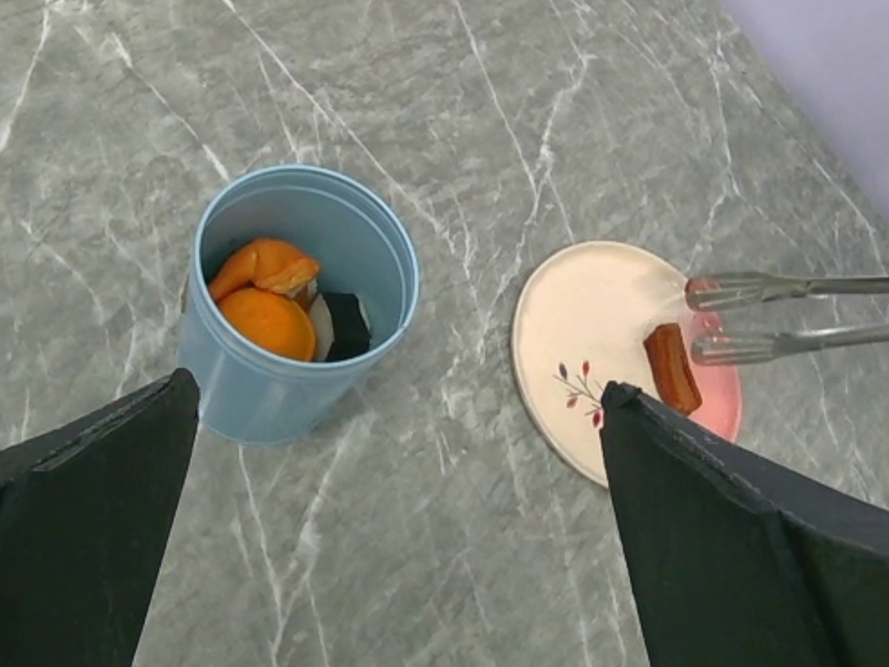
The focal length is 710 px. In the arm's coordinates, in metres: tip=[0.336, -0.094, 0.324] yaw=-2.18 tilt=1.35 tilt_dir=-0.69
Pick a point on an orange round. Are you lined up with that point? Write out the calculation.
Orange round: pixel (265, 316)
Where the gripper would land if it went straight down: (236, 560)
Gap right in the image ≈ -0.010 m, ignoring height (the point only appears right of the landing spot because of the viewpoint)
Gap up in the image ≈ 0.108 m
Image right, in the arm's axes = (cos(yaw), sin(yaw)) = (cos(-2.18), sin(-2.18)) = (-0.572, -0.820)
Image up, in the arm's axes = (-sin(yaw), cos(yaw)) = (0.820, -0.572)
Move = gap right · image right + gap up · image up = -0.010 · (-0.572, -0.820) + 0.108 · (0.820, -0.572) = (0.094, -0.054) m
Target = tip + move = (0.336, -0.094) + (0.094, -0.054) = (0.430, -0.148) m
Length of the move = √(0.094² + (-0.054)²) = 0.108 m
Lined up (within 0.02 m)? 0.108 ≥ 0.02, so no
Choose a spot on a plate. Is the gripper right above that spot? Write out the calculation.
Plate: pixel (591, 305)
Where the gripper would land if it went straight down: (236, 560)
Gap right in the image ≈ 0.253 m
Gap up in the image ≈ 0.206 m
Image right, in the arm's axes = (cos(yaw), sin(yaw)) = (cos(-2.18), sin(-2.18)) = (-0.572, -0.820)
Image up, in the arm's axes = (-sin(yaw), cos(yaw)) = (0.820, -0.572)
Move = gap right · image right + gap up · image up = 0.253 · (-0.572, -0.820) + 0.206 · (0.820, -0.572) = (0.024, -0.325) m
Target = tip + move = (0.336, -0.094) + (0.024, -0.325) = (0.360, -0.419) m
Length of the move = √(0.024² + (-0.325)²) = 0.326 m
Lined up (within 0.02 m)? 0.326 ≥ 0.02, so no
